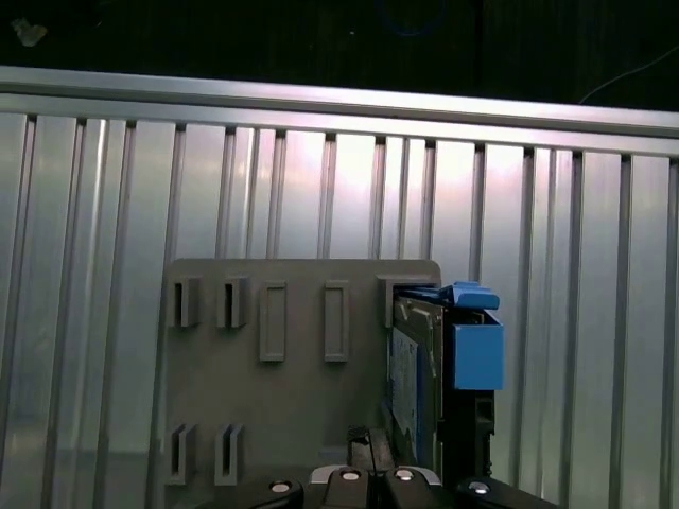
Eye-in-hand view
In three-dimensional space, how far apart are the spot at (357,231) and the spot at (6,180)? Report lengths in millimeters. No need to be exact. Answer: 276
What's the z-distance of the spot at (357,231) from the camera? Report lengths in millimeters. No need to be exact. Answer: 327
Give the depth of the spot at (517,387) relative to the camera. Report lengths in millimeters. No need to be exact. Answer: 325
For this image, determine the depth of the spot at (344,35). Report lengths in millimeters. No need to be exact. Answer: 1162
Is the spot at (40,365) less than 800 millimetres from the camera? (yes/no) Answer: Yes.
How far is the spot at (6,180) from me, looking through this camera? Report lengths in millimeters. No need to be exact. Answer: 323
Report the depth value at the spot at (433,178). Report lengths in millimeters. No need to be exact. Answer: 333
Measure the straight-line distance from the spot at (517,387) to the spot at (40,365). Report lengths in millimeters. No need to be exact. Answer: 368
